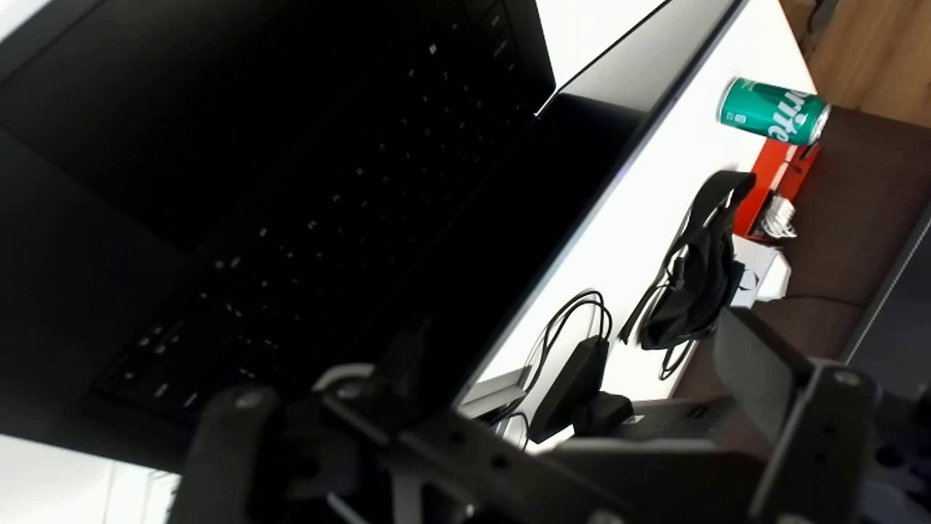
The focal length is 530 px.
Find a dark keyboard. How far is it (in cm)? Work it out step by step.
Location: (276, 306)
Opposite edges: (172, 417), (515, 52)
Apparent span = √((515 − 172)² + (417 − 52)²) = 501 px
True span ≈ 28.6 cm
Distance = focal length × true span / apparent span = 530 × 28.6 / 501 = 30.3 cm
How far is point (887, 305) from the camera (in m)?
1.250
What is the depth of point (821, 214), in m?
1.287
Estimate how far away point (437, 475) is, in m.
0.093
